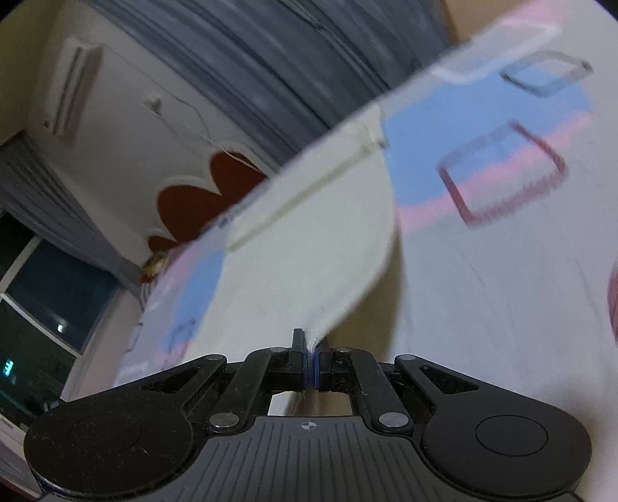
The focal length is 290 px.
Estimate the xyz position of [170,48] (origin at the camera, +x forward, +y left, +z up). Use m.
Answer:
(1.038, 0.710, 1.131)

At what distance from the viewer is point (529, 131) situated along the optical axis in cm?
22.4

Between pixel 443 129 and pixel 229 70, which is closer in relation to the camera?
pixel 443 129

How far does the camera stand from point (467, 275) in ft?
0.704

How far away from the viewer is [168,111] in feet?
4.666

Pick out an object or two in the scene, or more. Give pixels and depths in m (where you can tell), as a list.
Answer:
- dark window (42, 309)
- sheet (502, 290): 0.184 m
- wall air conditioner (73, 89)

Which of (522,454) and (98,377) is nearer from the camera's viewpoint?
(522,454)

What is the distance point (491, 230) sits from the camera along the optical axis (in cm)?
21.7

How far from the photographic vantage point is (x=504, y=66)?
0.301 metres

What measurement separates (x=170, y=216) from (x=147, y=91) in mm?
929

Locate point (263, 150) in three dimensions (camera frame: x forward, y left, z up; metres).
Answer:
(1.531, 0.253, 0.663)

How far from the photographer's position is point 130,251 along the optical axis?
6.834ft

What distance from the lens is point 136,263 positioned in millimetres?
2087

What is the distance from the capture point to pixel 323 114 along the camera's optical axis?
50.90 inches

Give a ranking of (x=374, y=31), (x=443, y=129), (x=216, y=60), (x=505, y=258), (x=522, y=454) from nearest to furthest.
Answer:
1. (x=522, y=454)
2. (x=505, y=258)
3. (x=443, y=129)
4. (x=374, y=31)
5. (x=216, y=60)

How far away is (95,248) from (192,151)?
3.726 feet

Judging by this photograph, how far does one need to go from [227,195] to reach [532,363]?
180.3 cm

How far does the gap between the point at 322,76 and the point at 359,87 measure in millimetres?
189
